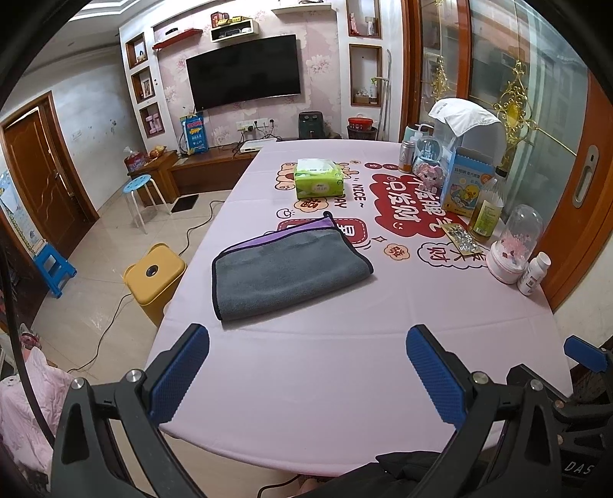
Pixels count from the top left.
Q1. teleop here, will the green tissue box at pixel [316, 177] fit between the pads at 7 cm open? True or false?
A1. False.

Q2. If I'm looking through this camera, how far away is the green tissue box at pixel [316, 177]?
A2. 61.6 cm.

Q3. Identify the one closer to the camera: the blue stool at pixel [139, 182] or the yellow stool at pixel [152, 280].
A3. The yellow stool.

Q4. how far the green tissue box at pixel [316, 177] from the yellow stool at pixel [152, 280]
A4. 82.2 cm.

